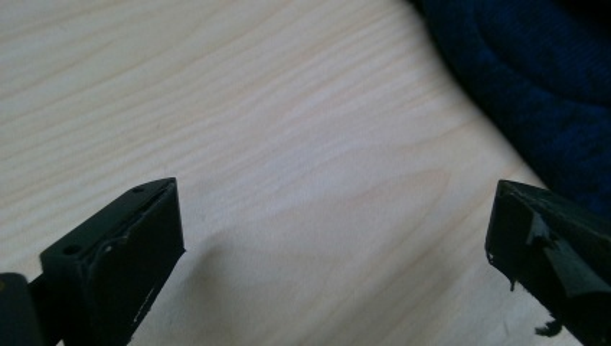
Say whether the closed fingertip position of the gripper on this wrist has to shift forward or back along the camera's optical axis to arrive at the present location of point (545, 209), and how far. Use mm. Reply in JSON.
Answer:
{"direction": "back", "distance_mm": 44}

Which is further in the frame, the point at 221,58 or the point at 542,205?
the point at 221,58

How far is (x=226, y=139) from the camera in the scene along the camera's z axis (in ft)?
0.424

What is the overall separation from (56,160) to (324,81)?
0.116 metres

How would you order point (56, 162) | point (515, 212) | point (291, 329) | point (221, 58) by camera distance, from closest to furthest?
point (515, 212)
point (291, 329)
point (56, 162)
point (221, 58)

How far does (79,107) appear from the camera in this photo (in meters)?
0.135

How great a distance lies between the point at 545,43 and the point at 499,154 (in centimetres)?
4.5

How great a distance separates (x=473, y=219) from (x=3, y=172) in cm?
18.1

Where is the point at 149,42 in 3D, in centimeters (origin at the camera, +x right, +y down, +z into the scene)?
(-7.7, -6.4, 15.2)

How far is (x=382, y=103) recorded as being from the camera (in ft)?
0.454

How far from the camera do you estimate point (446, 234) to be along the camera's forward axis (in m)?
0.114

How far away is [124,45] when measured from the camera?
0.496 feet

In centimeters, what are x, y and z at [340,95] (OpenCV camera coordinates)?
(1.6, -3.5, 14.0)

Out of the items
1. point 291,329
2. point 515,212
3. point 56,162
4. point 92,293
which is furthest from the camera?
point 56,162

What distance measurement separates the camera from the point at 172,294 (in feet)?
0.340

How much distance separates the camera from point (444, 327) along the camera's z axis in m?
0.101

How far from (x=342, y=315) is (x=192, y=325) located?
0.048 metres

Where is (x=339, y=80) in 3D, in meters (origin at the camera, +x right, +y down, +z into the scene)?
(0.015, -0.043, 0.144)

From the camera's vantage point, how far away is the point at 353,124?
0.437 ft

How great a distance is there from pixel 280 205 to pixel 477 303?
2.97 inches

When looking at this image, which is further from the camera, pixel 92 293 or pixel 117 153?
pixel 117 153

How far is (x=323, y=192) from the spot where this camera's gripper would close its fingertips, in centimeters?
0.7

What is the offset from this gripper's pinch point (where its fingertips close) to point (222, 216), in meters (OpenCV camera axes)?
(-0.040, 0.009, 0.002)

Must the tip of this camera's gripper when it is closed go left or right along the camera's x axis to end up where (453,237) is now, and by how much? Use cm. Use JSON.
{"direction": "right", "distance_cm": 4.4}

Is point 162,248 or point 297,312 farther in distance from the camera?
point 297,312

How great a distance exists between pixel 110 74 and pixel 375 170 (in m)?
0.128

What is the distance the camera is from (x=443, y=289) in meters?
0.106
